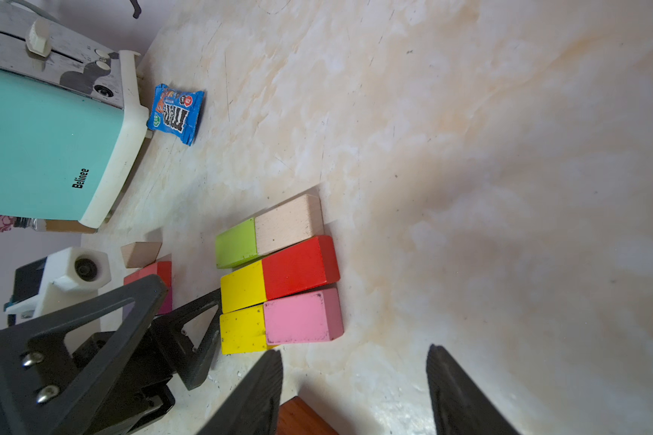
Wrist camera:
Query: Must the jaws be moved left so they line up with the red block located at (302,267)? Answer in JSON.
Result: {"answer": true}
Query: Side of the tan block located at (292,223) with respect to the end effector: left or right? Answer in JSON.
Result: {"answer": "left"}
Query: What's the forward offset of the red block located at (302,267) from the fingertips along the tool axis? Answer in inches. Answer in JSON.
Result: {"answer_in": 3.1}
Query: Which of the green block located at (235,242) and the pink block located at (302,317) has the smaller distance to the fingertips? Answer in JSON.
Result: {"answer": "pink block"}
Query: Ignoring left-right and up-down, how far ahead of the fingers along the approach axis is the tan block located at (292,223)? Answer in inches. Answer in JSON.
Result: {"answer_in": 4.0}
